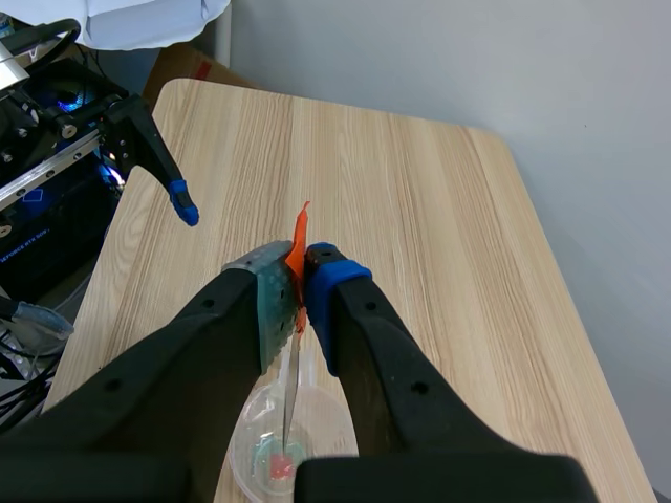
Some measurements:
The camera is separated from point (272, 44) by 36.3 inches.
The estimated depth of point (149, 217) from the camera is 19.2 inches.
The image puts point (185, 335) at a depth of 2.9 inches.
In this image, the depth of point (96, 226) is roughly 48.2 inches.
